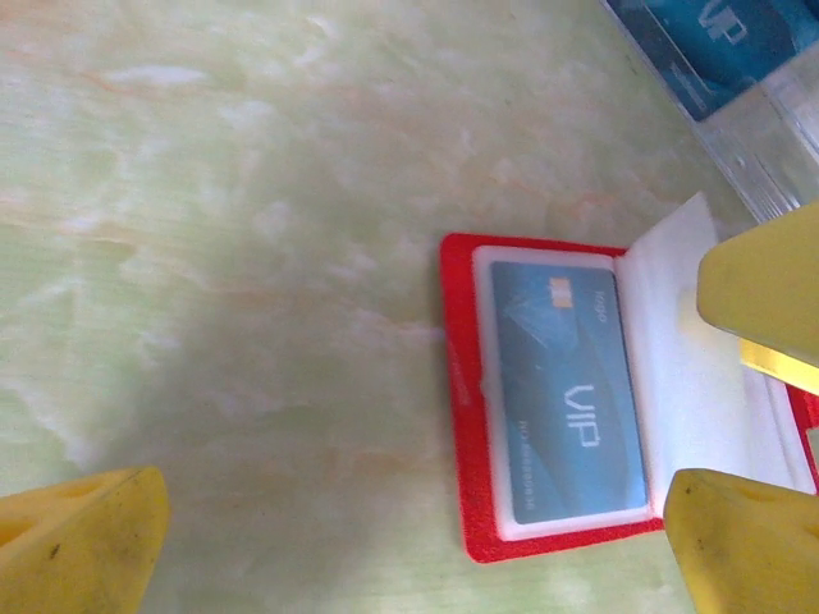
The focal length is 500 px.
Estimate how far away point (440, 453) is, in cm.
16.3
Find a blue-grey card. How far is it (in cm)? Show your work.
Position in the image: (572, 438)
Edge pixels: (555, 265), (581, 516)
Span in the image = √((581 − 555)² + (516 − 265)²) = 252 px
True span ≈ 8.5 cm
Depth = focal length × true span ÷ span in the image = 500 × 8.5 ÷ 252 = 16.9 cm
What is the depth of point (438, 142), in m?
0.194
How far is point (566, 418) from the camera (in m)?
0.168
